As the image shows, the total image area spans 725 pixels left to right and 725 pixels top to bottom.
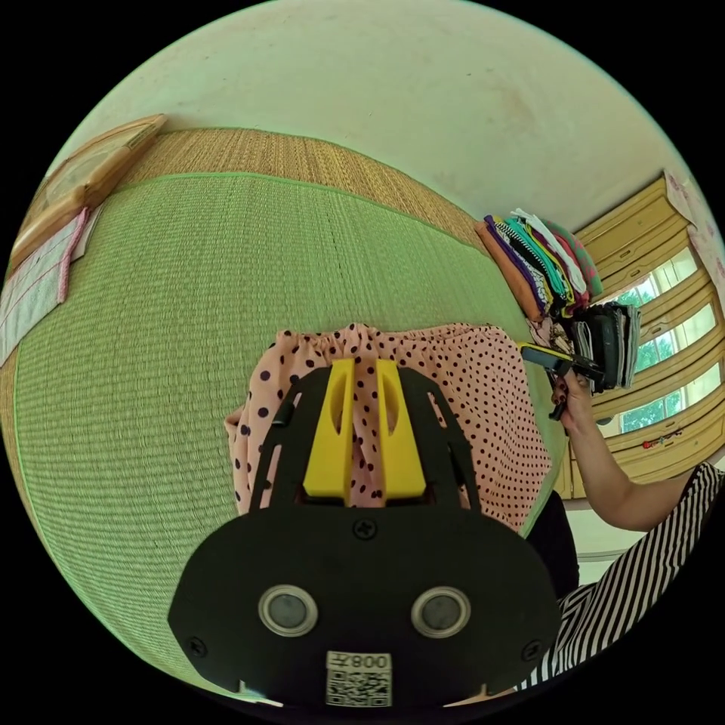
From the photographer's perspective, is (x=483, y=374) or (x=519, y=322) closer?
(x=483, y=374)

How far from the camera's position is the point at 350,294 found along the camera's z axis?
35.3 cm

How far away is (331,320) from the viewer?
0.32 meters

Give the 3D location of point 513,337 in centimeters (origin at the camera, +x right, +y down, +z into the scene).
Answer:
(57.6, -12.1, 70.1)

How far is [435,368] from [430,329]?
0.08 m

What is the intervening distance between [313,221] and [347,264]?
0.414 ft

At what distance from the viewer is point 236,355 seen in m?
0.24

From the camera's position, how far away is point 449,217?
29.92 inches

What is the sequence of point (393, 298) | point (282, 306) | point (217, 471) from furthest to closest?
point (393, 298) → point (282, 306) → point (217, 471)

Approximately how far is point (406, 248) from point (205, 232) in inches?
17.67

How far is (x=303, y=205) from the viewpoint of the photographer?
36.2 cm

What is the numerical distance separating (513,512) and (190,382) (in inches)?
25.80

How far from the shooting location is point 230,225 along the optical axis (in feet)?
0.89

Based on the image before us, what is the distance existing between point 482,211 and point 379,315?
1313mm

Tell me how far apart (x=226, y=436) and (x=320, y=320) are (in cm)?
20.5

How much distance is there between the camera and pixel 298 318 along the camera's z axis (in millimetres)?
292

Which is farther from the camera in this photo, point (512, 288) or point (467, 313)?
point (512, 288)

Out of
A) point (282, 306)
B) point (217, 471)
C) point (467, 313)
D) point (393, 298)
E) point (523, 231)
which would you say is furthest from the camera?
point (523, 231)

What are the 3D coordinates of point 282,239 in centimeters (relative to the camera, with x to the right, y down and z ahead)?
(-14.4, -22.6, 31.5)

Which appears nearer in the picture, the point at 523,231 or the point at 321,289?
the point at 321,289

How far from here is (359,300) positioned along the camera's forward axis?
358 mm

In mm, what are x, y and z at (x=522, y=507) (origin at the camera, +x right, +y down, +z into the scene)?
(390, 340, 370)

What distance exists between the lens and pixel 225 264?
0.832 ft
